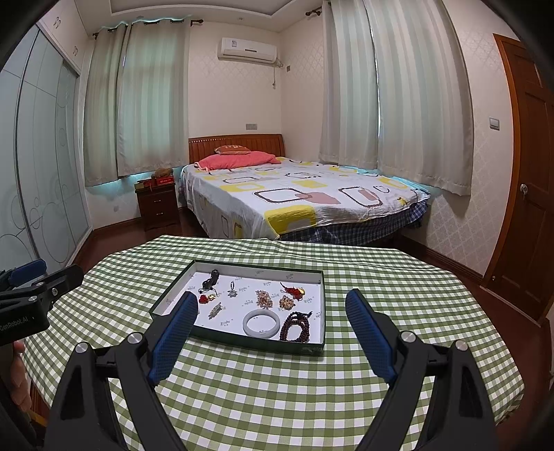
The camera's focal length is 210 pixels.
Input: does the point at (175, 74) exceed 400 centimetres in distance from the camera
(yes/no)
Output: no
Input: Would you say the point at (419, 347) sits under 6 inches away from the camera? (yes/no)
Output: yes
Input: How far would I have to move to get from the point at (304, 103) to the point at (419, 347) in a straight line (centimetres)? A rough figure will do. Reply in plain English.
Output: Between the point at (304, 103) and the point at (419, 347), the distance is 292 centimetres.
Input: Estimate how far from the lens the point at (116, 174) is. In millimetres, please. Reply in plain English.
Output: The point at (116, 174) is at a depth of 1896 millimetres.
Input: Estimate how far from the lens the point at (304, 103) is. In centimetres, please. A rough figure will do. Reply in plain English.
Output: The range from the camera to the point at (304, 103) is 233 centimetres.
